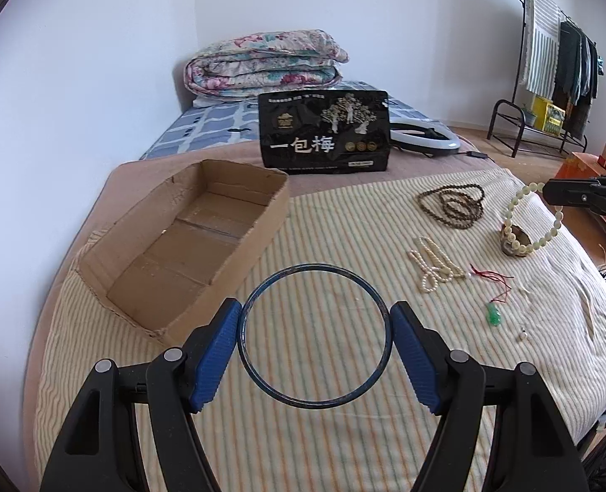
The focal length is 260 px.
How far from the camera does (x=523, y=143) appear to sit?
5.124ft

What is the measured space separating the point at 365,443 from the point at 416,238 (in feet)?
0.848

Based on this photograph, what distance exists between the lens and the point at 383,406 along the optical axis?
18.3 centimetres

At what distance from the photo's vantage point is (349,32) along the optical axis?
1193 mm

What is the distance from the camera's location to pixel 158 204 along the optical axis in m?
0.325

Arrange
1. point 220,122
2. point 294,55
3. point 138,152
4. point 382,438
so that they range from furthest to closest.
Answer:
point 294,55 > point 220,122 > point 138,152 > point 382,438

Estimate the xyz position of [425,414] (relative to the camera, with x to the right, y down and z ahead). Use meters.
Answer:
(0.104, 0.149, 0.171)

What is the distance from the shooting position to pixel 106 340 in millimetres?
221

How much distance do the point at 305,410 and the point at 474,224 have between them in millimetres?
357

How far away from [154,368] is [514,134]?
2790mm

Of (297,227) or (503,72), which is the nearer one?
(297,227)

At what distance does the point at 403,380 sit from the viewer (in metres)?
0.198

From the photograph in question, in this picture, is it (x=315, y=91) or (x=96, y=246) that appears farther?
(x=315, y=91)

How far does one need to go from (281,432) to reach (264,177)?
0.312 meters

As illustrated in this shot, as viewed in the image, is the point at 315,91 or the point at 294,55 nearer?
the point at 315,91

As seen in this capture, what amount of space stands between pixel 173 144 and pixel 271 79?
590 mm

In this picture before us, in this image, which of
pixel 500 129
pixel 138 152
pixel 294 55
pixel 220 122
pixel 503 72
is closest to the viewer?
pixel 138 152

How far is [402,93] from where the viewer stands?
1.524m

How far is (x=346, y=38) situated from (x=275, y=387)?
5.834 ft

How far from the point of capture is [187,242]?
324 mm

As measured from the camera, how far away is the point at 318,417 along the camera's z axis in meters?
0.181

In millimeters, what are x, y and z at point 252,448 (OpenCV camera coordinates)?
(-43, 167, 161)

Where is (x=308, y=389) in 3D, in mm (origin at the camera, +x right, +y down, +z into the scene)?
(3, 124, 199)
